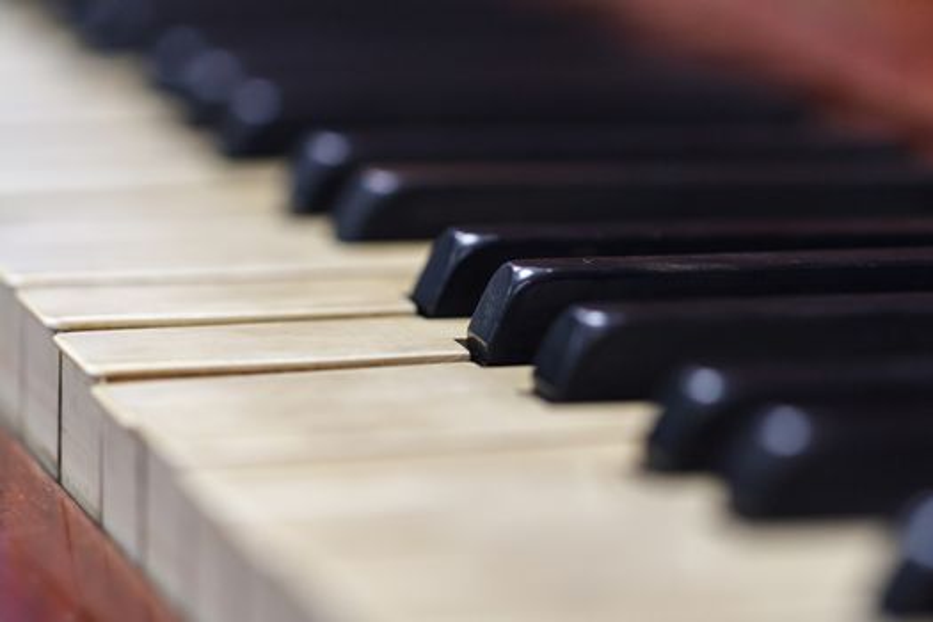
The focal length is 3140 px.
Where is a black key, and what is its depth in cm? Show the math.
Pixel: (558, 146)
Opposite edges: (297, 157), (900, 146)
Span in the image = √((900 − 297)² + (157 − 146)²) = 603 px
True span ≈ 7.6 cm
Distance = focal length × true span / span in the image = 3140 × 7.6 / 603 = 39.6 cm
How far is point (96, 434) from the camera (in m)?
0.295
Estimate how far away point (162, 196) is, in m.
0.389
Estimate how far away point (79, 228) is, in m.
0.366
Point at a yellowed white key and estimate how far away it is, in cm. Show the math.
Pixel: (320, 427)
Opposite edges: (107, 454), (645, 406)
Span in the image = √((645 − 107)² + (454 − 406)²) = 540 px
True span ≈ 4.9 cm
Distance = focal length × true span / span in the image = 3140 × 4.9 / 540 = 28.5 cm
